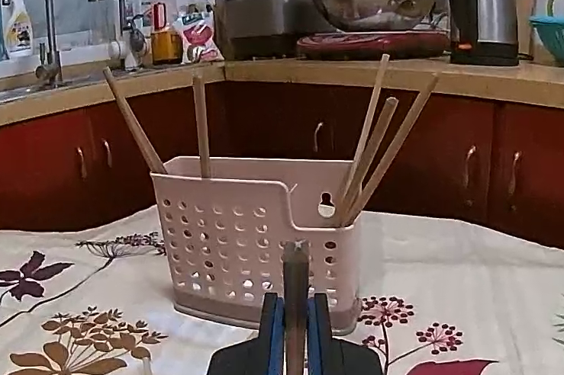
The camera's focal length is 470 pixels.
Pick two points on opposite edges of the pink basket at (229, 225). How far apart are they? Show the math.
Real span: about 15.8 cm
Edge pixels: (253, 326), (258, 158)
Span in pixels = sqrt((258 - 253)^2 + (326 - 158)^2) = 168 px
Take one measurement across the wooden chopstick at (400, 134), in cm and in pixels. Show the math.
Real span: about 14.2 cm
Edge pixels: (347, 225), (437, 73)
Span in pixels = sqrt((437 - 347)^2 + (225 - 73)^2) = 177 px
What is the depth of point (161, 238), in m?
0.667
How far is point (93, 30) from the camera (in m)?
1.524
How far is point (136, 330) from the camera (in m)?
0.429
